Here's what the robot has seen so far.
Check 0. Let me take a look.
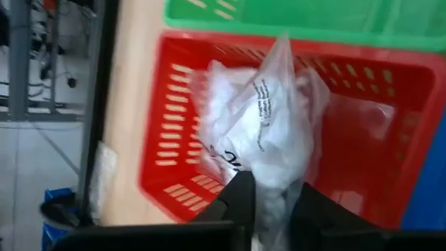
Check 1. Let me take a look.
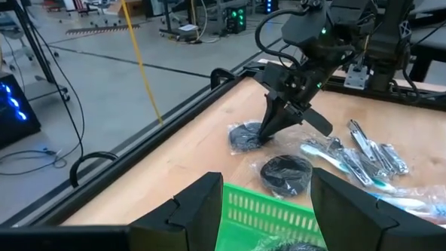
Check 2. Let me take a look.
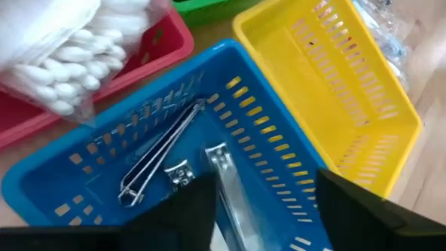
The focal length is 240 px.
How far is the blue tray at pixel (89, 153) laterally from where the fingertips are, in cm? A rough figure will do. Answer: Left by 7 centimetres
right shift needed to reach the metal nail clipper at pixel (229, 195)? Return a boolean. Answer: False
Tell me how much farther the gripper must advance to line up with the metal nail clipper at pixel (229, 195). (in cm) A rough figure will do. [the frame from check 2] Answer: 4 centimetres
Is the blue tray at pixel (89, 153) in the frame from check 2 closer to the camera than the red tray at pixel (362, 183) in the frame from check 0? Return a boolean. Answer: True
